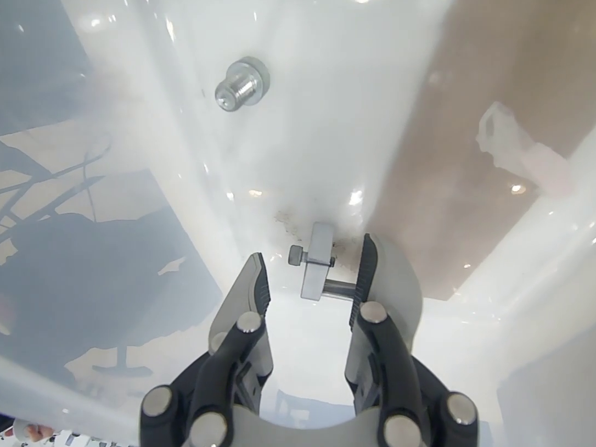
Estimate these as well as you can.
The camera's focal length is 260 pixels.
To bring the white plastic clip to the stubby bolt, is the motion to the right or to the left in the image?
left
Is the stubby bolt narrow enough for gripper fingers that max out at 30 mm? Return a boolean.
true
